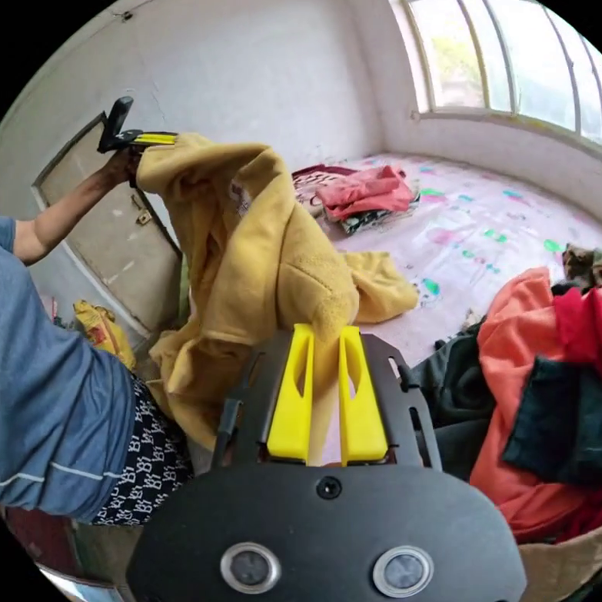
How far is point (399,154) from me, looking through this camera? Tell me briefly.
Point (399,154) lies at roughly 198.7 cm from the camera.
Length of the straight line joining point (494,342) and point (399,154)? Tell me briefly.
As the crow flies, point (494,342) to point (399,154) is 255.6 cm.
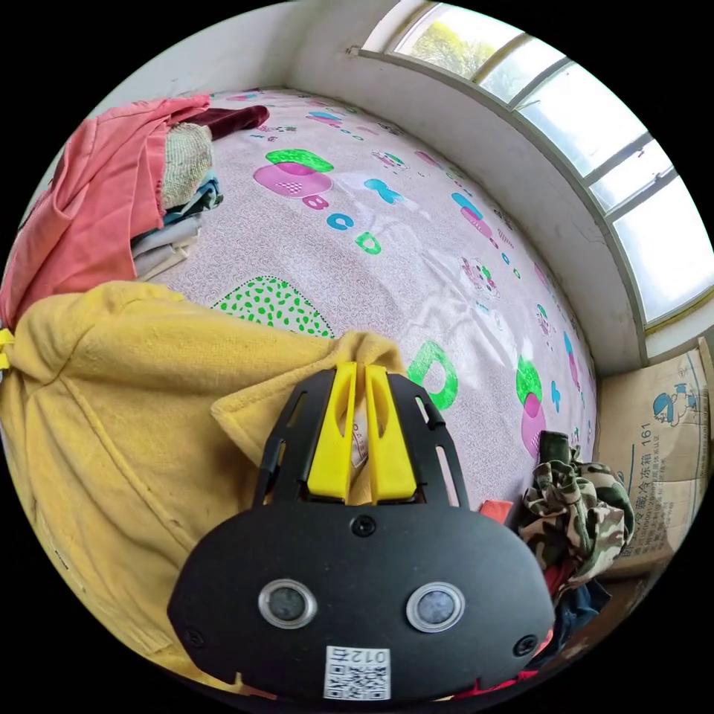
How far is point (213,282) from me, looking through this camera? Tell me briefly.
Point (213,282) lies at roughly 20.6 cm from the camera.
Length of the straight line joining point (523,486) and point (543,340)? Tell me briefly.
As the crow flies, point (523,486) to point (543,340) is 45.0 cm.
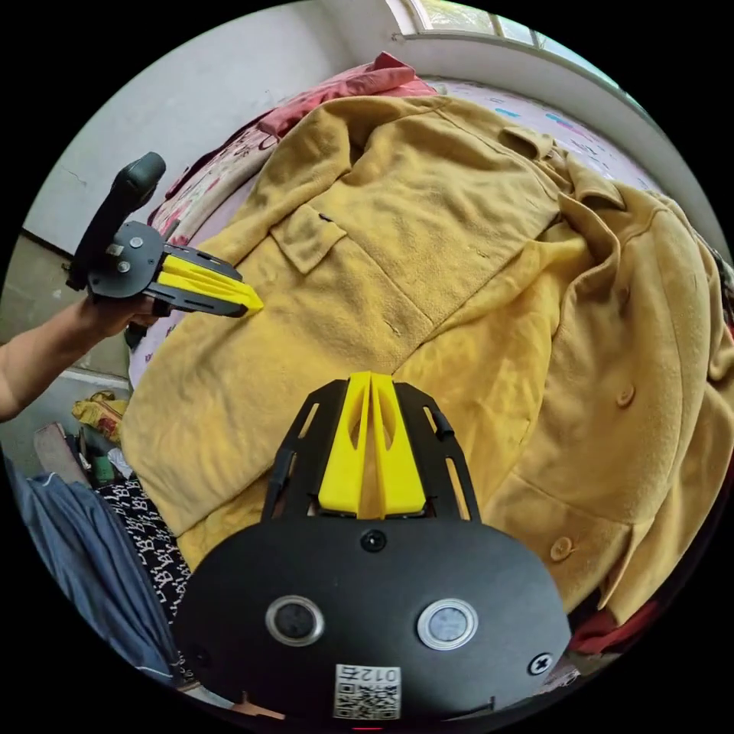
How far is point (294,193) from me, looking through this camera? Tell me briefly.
Point (294,193) lies at roughly 24.4 cm from the camera.
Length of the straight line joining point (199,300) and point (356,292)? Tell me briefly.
As the crow flies, point (199,300) to point (356,292) is 15.9 cm.
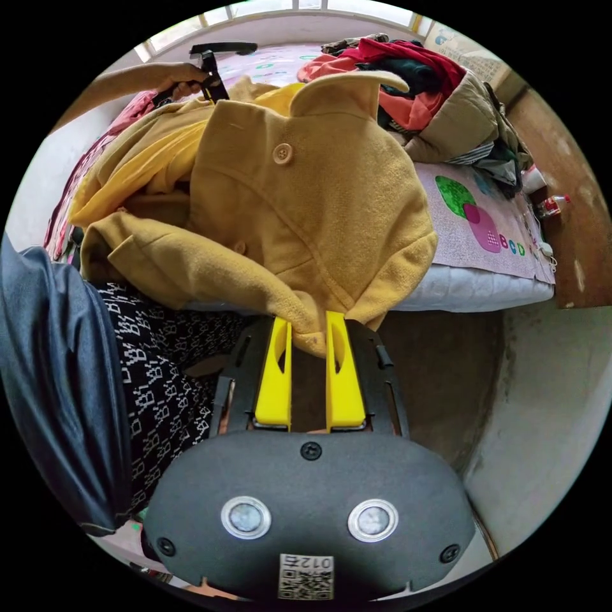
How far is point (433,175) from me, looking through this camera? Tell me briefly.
Point (433,175) lies at roughly 29.9 cm from the camera.
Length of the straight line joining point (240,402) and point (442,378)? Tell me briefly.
As the crow flies, point (240,402) to point (442,378) is 119.8 cm.
